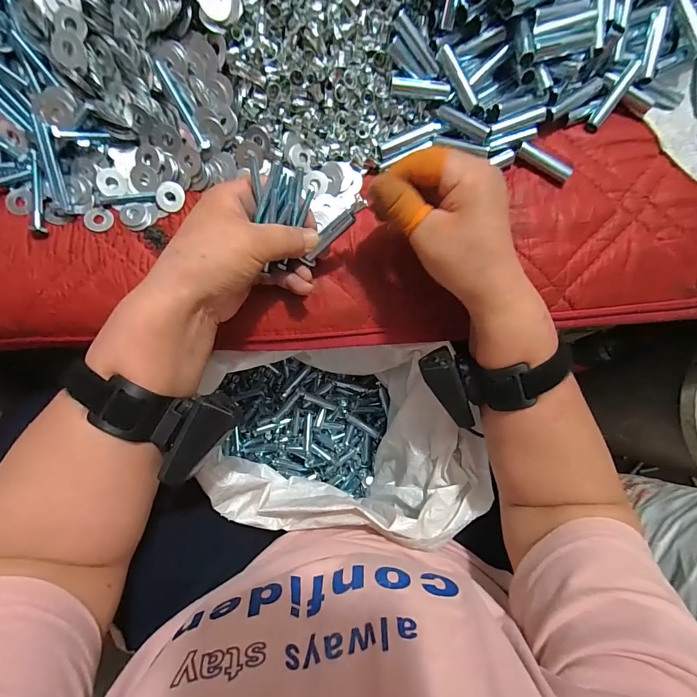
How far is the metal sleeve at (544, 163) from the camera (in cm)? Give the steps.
Edge pixels: (518, 147), (569, 178)
Actual size ≈ 5.0 cm
Size in the image = √((569 - 518)² + (178 - 147)²) = 60 px
Focal length ≈ 360 px
Depth = focal length × actual size / size in the image = 360 × 5.0 / 60 = 30.0 cm
